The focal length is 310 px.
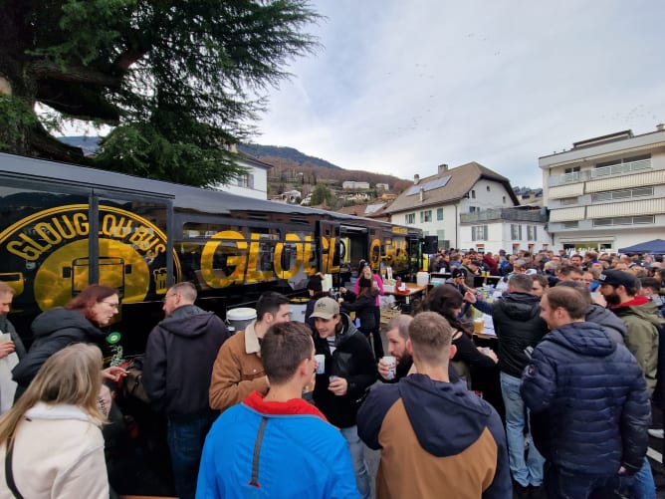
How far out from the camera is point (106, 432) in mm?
2355

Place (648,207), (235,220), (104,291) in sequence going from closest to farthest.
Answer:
(104,291) < (235,220) < (648,207)

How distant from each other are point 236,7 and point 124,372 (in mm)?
10817

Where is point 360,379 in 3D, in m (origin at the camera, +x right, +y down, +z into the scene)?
(0.23, 1.05, 2.48)

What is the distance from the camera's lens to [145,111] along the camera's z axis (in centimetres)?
968

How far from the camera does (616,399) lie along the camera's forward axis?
80.4 inches

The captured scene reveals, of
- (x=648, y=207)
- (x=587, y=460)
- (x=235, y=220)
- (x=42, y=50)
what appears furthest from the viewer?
(x=648, y=207)

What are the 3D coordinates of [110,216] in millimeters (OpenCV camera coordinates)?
(-2526, -375, 3512)

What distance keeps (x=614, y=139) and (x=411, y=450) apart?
131 ft

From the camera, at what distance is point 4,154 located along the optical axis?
288 centimetres

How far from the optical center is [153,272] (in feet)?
12.8

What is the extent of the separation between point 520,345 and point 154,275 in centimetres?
427

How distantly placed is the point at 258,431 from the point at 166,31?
11404 mm

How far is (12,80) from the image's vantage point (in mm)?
7387

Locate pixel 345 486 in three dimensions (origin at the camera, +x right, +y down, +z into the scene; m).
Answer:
(0.05, 0.90, 1.17)

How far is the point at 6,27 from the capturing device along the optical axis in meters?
7.50

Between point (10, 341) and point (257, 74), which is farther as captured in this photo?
point (257, 74)

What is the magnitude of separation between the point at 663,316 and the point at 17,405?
6125 millimetres

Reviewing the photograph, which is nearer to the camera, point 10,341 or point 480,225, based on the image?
point 10,341

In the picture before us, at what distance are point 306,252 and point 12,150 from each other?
680 centimetres

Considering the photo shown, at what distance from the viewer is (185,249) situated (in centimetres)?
433

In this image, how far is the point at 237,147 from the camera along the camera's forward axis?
39.0ft

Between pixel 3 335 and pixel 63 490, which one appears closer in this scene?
pixel 63 490
